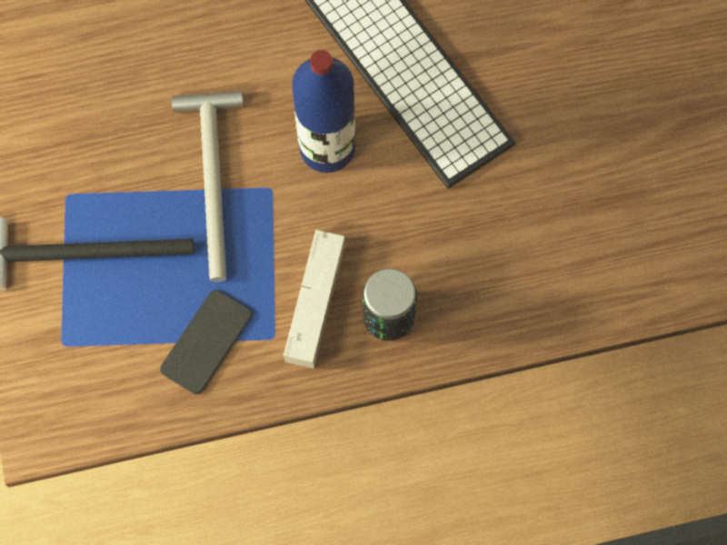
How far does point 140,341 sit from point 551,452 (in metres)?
1.15

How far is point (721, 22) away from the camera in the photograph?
2.36 metres

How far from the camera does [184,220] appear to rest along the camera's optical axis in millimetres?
2262

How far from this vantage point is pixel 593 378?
3.10 m

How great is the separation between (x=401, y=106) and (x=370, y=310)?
0.38 m

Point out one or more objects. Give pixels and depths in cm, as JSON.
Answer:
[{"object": "bottle", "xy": [324, 112], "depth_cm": 206.3}, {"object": "phone", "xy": [205, 341], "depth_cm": 219.5}]

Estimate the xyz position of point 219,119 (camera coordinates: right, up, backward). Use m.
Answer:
(-0.227, 0.241, -2.313)

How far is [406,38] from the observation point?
2335 mm

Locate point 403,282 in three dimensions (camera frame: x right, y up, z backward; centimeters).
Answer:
(5.7, -1.4, -209.8)

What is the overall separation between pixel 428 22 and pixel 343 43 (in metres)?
0.14

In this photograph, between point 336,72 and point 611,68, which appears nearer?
point 336,72

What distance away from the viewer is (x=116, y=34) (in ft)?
7.74

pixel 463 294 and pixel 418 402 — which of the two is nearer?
pixel 463 294

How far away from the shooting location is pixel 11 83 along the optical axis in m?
2.33

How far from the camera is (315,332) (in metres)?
2.17

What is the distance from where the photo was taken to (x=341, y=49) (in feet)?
7.71

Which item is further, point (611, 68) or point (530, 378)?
point (530, 378)

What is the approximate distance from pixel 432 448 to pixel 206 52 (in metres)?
1.08
